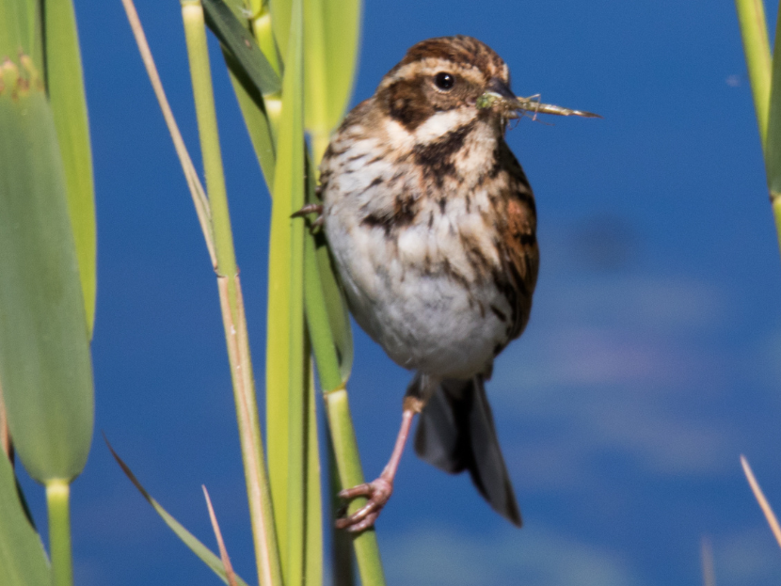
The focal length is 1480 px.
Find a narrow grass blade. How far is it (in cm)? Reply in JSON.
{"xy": [291, 337], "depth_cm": 35.0}
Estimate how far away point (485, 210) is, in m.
0.457
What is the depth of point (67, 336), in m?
0.331
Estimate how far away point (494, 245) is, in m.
0.466
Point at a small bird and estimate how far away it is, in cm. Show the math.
Position in the image: (435, 250)
Endpoints: (431, 39), (442, 468)
Size in pixels = sqrt((442 - 431)^2 + (468 - 39)^2) = 429 px
Physical size: about 13.0 cm
Distance = focal length * physical size / size in pixels = 1480 * 13.0 / 429 = 44.8 cm
